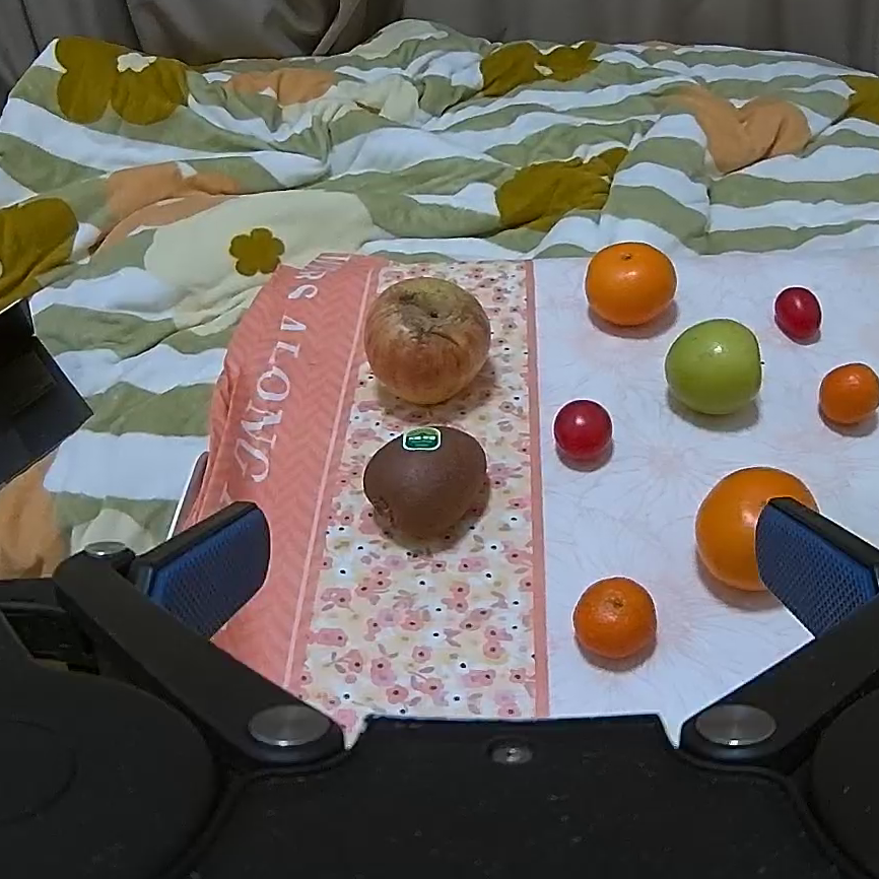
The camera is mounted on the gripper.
Q: Pushed sideways the long way to the frame's border, which border does the small orange near column 629, row 281 hit, left or right?
A: left
Q: To avoid crossing, the arm entering from the image's right edge should take which object, the small orange near column 629, row 281 or the kiwi?
A: the small orange
